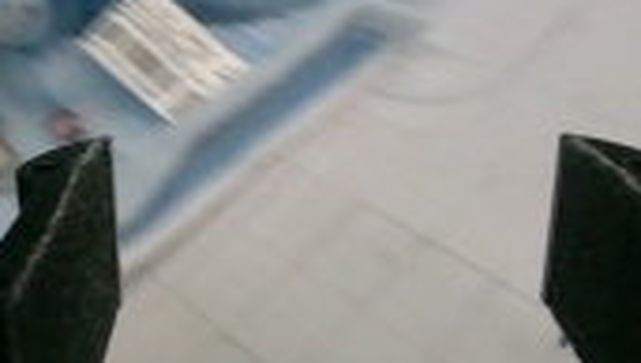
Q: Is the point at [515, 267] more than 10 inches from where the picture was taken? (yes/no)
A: no
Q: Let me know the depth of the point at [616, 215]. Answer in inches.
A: 3.7 inches
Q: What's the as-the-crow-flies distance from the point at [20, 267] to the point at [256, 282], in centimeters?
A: 12.1 centimeters
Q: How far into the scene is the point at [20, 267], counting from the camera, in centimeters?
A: 7.1 centimeters
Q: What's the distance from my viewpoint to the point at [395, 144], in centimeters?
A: 21.6 centimeters
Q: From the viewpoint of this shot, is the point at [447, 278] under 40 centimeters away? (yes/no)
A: yes
